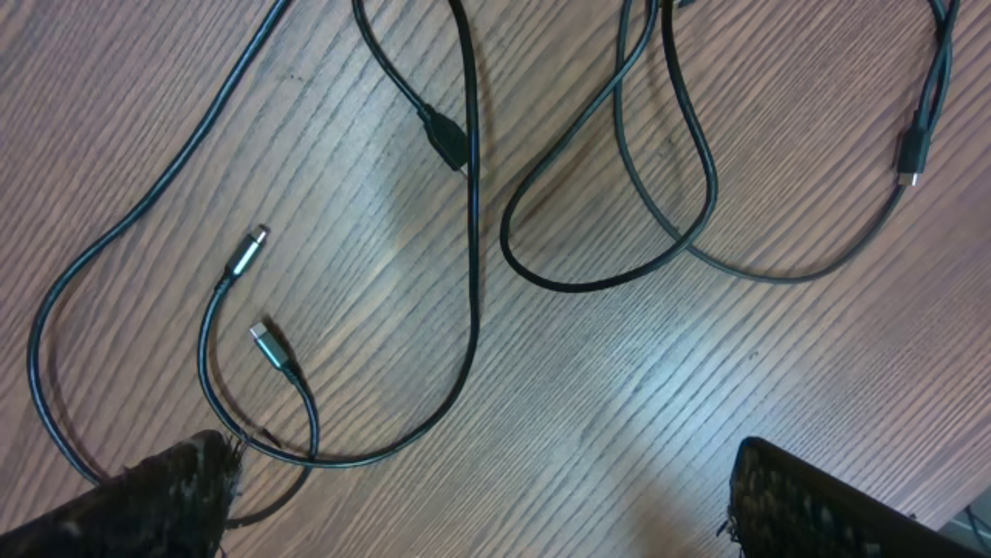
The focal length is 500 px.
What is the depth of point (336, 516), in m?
0.328
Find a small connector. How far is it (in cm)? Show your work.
Location: (250, 247)
Edges: (230, 273), (266, 226)
Size in the image = √((266 - 230)² + (273 - 226)²) = 59 px
Real size ≈ 3.2 cm
Distance from the camera = focal length · real size / size in the image = 500 · 3.2 / 59 = 27.1 cm
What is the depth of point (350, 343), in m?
0.298
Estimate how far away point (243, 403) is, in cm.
30.4
